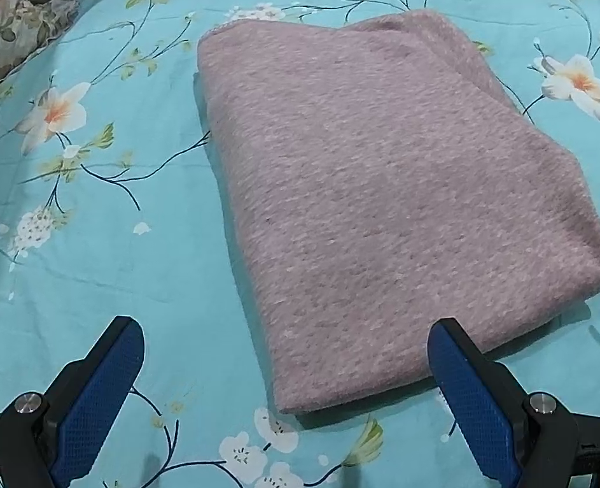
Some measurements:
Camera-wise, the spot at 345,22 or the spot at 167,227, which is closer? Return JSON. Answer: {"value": "spot at 167,227"}
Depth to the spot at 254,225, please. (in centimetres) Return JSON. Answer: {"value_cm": 22.2}
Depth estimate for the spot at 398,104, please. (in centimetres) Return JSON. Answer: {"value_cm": 26.1}
